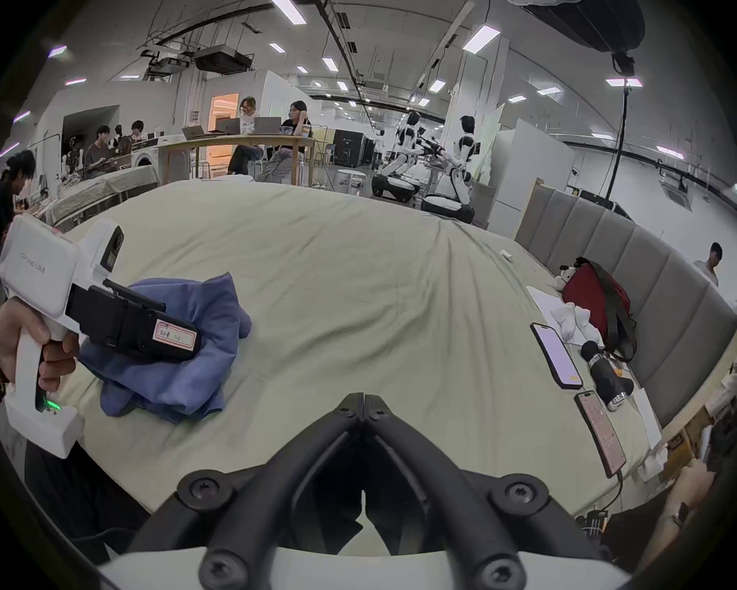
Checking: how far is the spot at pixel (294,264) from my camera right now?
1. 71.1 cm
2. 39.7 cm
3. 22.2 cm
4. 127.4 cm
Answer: 2. 39.7 cm
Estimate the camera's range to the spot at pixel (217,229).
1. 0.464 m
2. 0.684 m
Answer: 1. 0.464 m
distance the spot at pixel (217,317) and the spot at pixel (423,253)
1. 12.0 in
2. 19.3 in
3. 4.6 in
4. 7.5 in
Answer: 2. 19.3 in
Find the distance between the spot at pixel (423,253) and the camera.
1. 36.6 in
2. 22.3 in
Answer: 2. 22.3 in
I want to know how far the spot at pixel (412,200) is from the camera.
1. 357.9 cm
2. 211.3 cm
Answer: 1. 357.9 cm
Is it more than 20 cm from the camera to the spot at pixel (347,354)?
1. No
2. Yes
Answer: 2. Yes
